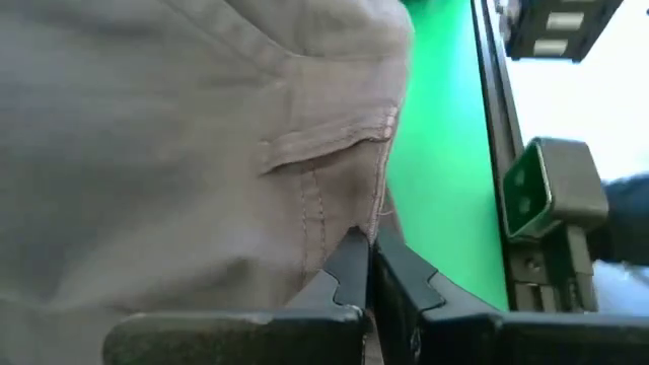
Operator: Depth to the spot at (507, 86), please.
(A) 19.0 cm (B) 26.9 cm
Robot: B
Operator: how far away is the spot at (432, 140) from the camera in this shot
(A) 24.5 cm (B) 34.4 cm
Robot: A
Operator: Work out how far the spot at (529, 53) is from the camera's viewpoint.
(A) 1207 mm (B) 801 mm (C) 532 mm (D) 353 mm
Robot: C
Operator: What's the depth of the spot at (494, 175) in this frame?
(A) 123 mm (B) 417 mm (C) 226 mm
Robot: C
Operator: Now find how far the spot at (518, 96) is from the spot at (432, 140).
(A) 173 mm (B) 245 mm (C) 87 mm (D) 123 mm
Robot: C
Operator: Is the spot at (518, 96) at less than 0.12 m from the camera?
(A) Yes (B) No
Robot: B
